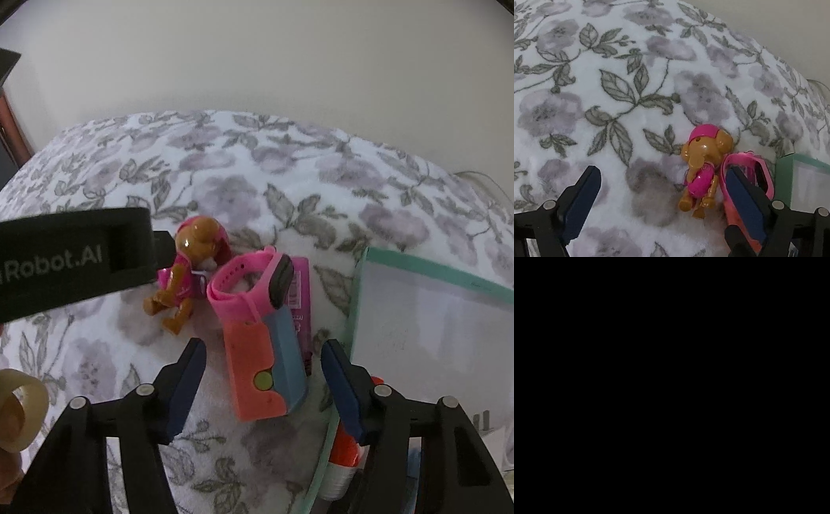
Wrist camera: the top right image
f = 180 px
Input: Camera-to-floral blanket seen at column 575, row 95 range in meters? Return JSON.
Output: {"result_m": 0.160}
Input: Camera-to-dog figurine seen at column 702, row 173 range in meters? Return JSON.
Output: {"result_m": 0.133}
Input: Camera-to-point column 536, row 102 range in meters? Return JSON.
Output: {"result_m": 0.145}
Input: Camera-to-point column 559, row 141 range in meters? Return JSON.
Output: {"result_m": 0.142}
